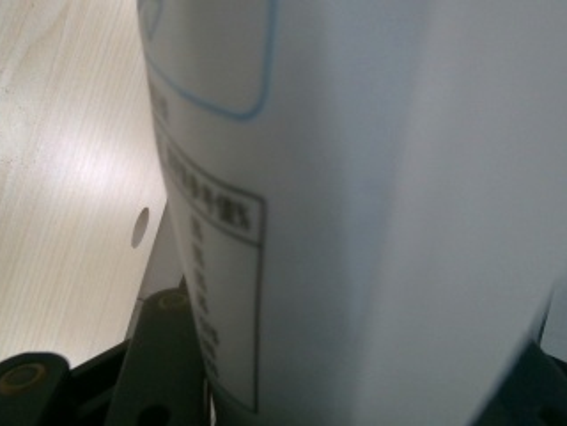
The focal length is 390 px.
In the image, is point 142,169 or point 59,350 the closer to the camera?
point 59,350

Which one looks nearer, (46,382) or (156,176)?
(46,382)

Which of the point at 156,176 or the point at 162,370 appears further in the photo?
the point at 156,176

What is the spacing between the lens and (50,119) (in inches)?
8.62

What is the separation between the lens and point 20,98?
18.7 cm

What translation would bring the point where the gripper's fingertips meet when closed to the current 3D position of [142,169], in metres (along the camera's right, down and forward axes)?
(-0.160, -0.055, 0.309)

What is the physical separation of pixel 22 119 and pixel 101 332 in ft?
1.033

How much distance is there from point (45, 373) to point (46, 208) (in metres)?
0.211

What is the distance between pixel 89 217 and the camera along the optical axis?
1.023ft

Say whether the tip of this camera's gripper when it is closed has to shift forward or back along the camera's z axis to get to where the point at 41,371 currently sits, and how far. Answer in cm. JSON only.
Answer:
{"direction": "back", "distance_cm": 4.8}

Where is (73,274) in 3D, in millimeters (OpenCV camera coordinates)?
(-175, 51, 310)

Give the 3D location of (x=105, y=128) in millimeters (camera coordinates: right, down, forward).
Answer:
(-141, -67, 297)

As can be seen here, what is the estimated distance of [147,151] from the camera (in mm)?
423

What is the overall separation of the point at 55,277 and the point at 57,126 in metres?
0.119

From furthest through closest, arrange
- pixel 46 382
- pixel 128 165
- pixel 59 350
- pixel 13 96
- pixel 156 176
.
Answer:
1. pixel 156 176
2. pixel 128 165
3. pixel 59 350
4. pixel 13 96
5. pixel 46 382

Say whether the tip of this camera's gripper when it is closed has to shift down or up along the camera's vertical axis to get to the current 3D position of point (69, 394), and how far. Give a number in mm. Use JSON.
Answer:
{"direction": "down", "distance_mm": 26}

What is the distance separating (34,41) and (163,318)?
183mm

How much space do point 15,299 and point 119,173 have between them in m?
0.155

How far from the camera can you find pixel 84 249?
319 millimetres

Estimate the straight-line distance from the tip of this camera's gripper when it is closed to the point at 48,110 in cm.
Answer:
18.4

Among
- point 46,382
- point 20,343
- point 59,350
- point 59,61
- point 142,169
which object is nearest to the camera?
point 46,382

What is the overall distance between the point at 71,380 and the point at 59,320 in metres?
0.286

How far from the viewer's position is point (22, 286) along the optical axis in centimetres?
23.5

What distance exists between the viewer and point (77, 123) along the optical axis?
0.251 m

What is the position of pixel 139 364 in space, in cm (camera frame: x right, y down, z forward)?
(-2.6, 2.7, 6.7)

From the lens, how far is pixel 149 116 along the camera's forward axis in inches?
15.51

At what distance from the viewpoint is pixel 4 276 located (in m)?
0.214
